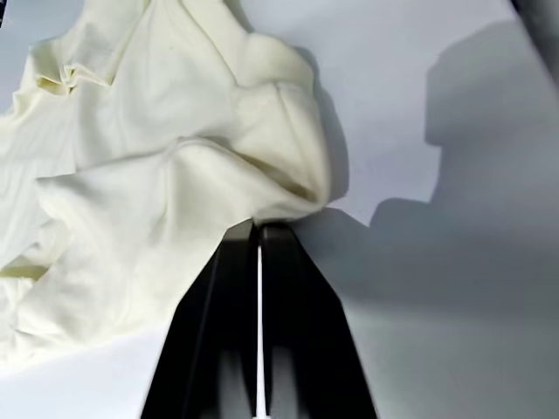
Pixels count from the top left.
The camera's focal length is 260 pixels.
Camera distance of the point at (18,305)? From the viewpoint of this photo, the point at (18,305) is 7.1 inches away.
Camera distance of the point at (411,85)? From the viewpoint of this photo, the point at (411,85) is 3.3 inches away.
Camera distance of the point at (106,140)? From the viewpoint of this photo, the point at (106,140) is 6.8 inches away.
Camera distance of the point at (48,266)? From the viewpoint of this photo, the point at (48,266) is 7.4 inches away.
